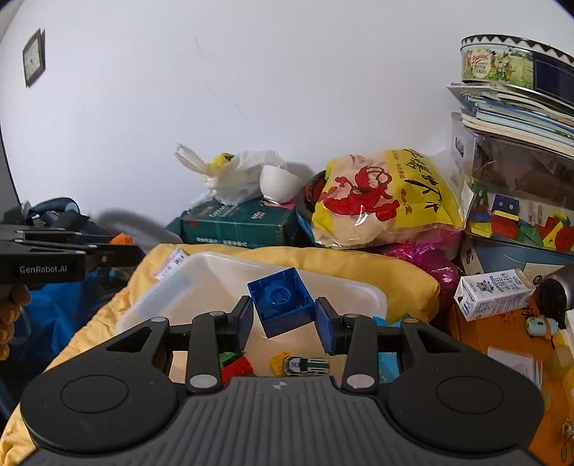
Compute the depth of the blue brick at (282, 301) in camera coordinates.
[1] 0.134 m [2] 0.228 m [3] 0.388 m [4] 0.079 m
1
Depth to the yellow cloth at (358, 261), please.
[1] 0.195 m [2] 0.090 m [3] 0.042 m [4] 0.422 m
4
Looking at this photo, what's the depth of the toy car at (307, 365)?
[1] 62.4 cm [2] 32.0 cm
2
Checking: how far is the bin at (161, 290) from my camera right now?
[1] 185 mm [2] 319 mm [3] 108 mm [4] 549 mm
2
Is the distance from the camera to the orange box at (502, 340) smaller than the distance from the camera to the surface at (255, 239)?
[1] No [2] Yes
2
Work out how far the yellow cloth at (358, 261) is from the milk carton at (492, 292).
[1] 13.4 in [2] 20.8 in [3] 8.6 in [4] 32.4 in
3
